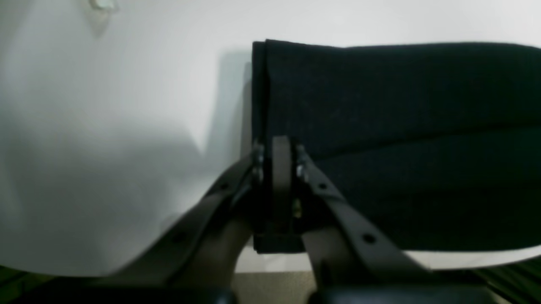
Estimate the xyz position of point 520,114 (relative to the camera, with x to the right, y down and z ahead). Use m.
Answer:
(0.195, -0.032, 0.178)

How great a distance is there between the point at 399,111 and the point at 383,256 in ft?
0.524

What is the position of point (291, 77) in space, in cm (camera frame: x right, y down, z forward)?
(1.3, -6.2, 18.3)

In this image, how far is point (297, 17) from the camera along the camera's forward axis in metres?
0.182

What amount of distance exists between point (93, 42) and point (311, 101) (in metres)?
0.198

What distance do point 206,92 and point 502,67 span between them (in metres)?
0.236

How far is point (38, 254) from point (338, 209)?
0.293 meters

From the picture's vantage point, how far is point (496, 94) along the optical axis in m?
0.178

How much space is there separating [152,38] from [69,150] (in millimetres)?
125

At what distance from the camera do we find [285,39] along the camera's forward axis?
7.25 inches

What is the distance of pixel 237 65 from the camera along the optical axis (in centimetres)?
18.8

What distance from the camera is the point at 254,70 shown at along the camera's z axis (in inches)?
7.22

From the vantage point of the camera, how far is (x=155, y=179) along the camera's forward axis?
19.9 cm

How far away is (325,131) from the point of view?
0.186 m

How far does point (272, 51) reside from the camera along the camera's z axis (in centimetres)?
18.2

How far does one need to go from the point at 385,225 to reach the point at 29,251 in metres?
0.329

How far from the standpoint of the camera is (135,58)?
0.643 feet

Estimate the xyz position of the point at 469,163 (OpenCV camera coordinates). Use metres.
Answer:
(0.155, 0.007, 0.181)
